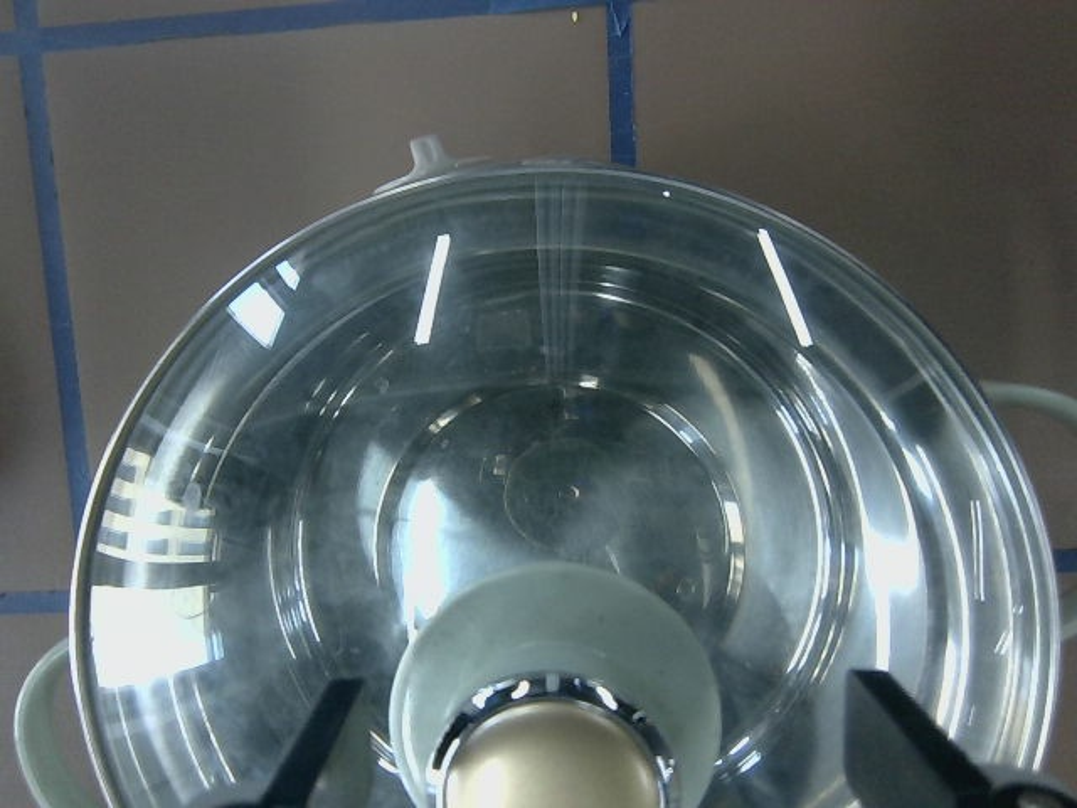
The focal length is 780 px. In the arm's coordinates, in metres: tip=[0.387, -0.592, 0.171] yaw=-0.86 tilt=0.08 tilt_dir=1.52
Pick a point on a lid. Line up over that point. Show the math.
Lid: pixel (791, 483)
Going straight down, the gripper lands at: (601, 691)
Gap right in the picture ~ 0.062 m
Gap up in the picture ~ 0.029 m
Picture right, in the arm's axes = (cos(yaw), sin(yaw)) = (cos(-0.86), sin(-0.86)) = (0.652, -0.758)
Picture up, in the arm's axes = (-sin(yaw), cos(yaw)) = (0.758, 0.652)
Move = gap right * picture right + gap up * picture up = 0.062 * (0.652, -0.758) + 0.029 * (0.758, 0.652) = (0.062, -0.028) m
Goal = tip + move = (0.387, -0.592) + (0.062, -0.028) = (0.449, -0.620) m
Length of the move = sqrt(0.062**2 + (-0.028)**2) = 0.068 m
Lined up before the move (within 0.02 m)? 0.068 >= 0.02, so no
